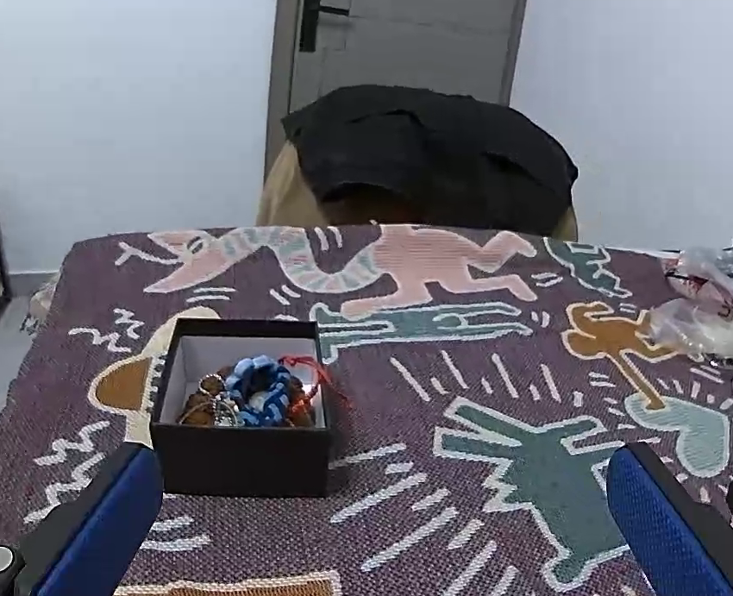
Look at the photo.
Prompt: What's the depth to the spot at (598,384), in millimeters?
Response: 448mm or so.

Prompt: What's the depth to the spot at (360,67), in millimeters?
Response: 1684mm or so.

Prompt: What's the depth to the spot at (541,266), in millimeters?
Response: 642mm or so.

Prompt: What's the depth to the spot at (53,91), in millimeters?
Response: 1442mm or so.

